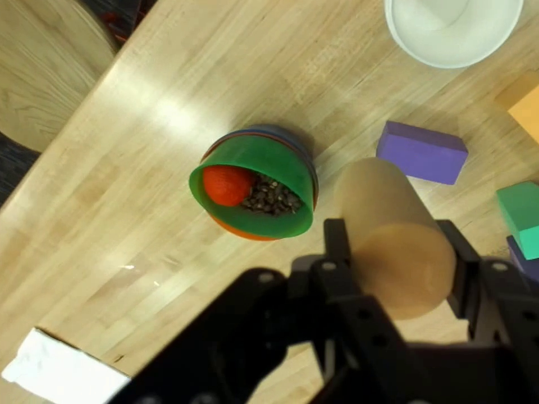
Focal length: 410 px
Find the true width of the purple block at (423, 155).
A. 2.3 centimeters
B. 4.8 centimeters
B

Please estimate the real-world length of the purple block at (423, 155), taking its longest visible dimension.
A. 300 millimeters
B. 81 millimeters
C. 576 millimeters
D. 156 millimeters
B

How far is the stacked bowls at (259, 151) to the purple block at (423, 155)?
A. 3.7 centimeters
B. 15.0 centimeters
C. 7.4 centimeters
B

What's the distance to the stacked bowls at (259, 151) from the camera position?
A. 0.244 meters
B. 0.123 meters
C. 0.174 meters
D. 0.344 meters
D

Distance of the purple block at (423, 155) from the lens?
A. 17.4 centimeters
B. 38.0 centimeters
B

